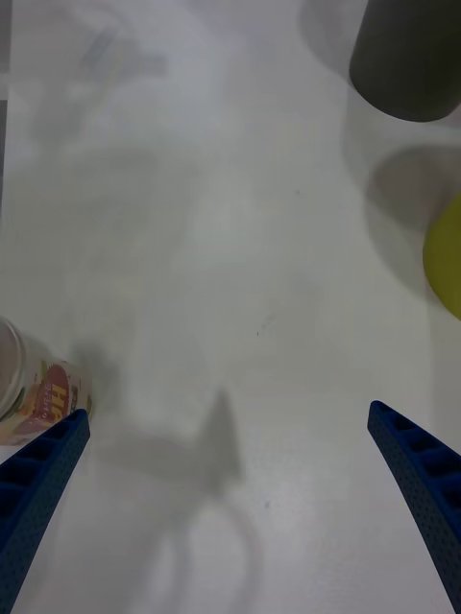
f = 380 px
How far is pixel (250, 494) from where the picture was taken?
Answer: It's about 304 millimeters away.
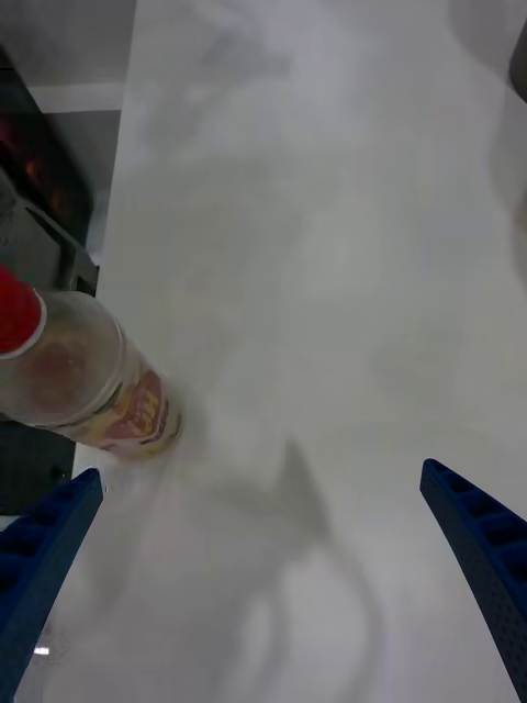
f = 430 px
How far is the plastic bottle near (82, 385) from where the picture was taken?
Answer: It's about 190 millimeters away.
